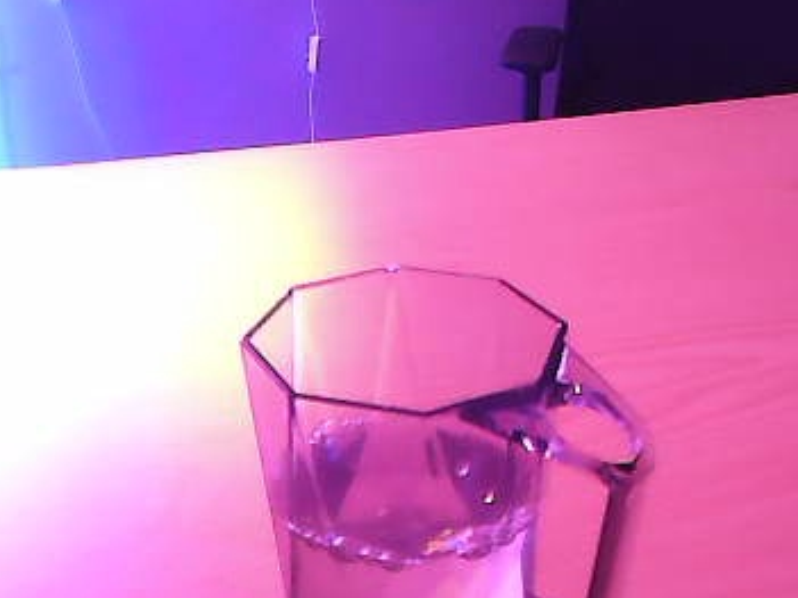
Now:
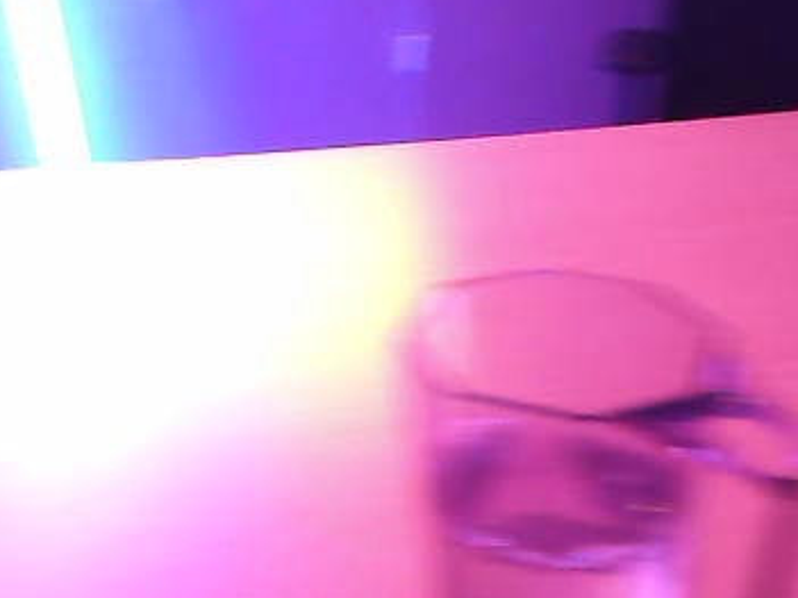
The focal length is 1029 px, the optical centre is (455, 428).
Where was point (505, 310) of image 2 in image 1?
[352, 309]
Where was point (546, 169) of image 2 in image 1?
[435, 167]
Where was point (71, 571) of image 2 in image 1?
out of view
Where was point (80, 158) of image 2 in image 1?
out of view
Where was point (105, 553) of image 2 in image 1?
out of view
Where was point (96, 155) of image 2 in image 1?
out of view
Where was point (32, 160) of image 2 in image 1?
out of view
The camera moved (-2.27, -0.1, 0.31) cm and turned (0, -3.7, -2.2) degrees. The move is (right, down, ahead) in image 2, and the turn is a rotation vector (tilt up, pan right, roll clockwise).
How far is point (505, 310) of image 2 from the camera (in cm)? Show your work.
In image 1: (352, 309)
Lens distortion: small
Corrected for the turn = (352, 309) rotated by (0, 3.7, 2.2) degrees = (423, 307)
Shift in x = 423 - 505 = -82 px
Pixels from centre = 423 - 455 = -32 px
Depth = (focal length * move right - pixels from centre * move ahead) / shift = (1029 * (-2.27) - (-32) * 0.31) / (-82) = (-2335.83 - (-9.92)) / (-82) = -2325.91 / (-82) = 28.4 cm
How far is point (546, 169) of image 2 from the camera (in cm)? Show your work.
In image 1: (435, 167)
Lens distortion: small
Corrected for the turn = (435, 167) rotated by (0, 3.7, 2.2) degrees = (512, 167)
Shift in x = 512 - 546 = -34 px
Pixels from centre = 512 - 455 = 57 px
Depth = (focal length * move right - pixels from centre * move ahead) / shift = (1029 * (-2.27) - 57 * 0.31) / (-34) = (-2335.83 - 17.67) / (-34) = -2353.5 / (-34) = 69.2 cm
